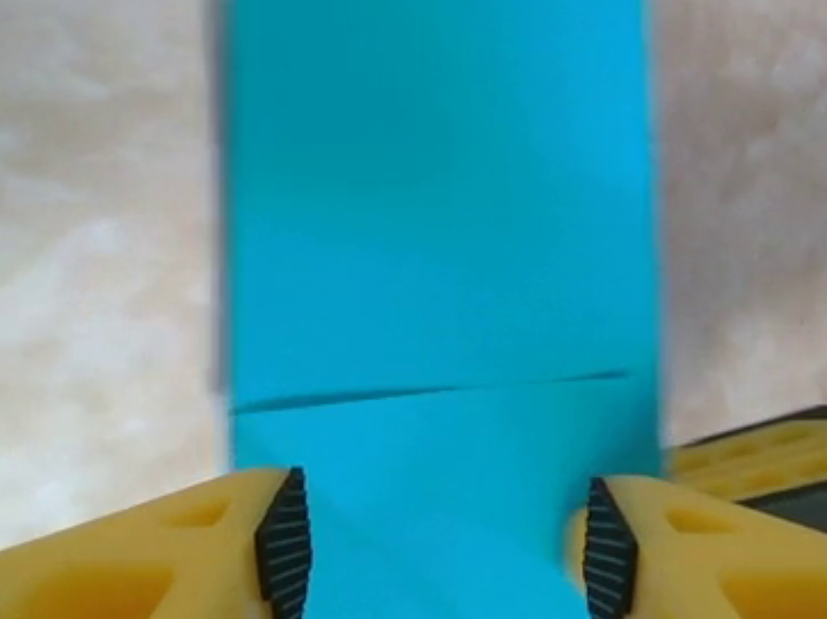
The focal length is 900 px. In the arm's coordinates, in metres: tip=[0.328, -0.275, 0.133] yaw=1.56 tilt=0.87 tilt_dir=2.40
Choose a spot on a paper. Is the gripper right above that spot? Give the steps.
Paper: pixel (435, 158)
Spot straight below the gripper: (91, 416)
Gap right in the image ≈ 0.053 m
Gap up in the image ≈ 0.055 m
Image right, in the arm's axes = (cos(yaw), sin(yaw)) = (cos(1.56), sin(1.56)) = (0.011, 1.000)
Image up, in the arm's axes = (-sin(yaw), cos(yaw)) = (-1.000, 0.011)
Move = gap right * image right + gap up * image up = 0.053 * (0.011, 1.000) + 0.055 * (-1.000, 0.011) = (-0.054, 0.054) m
Goal = tip + move = (0.328, -0.275) + (-0.054, 0.054) = (0.274, -0.221) m
Distance to move = sqrt((-0.054)^2 + 0.054^2) = 0.076 m
Lined up (within 0.02 m)? 0.076 >= 0.02, so no
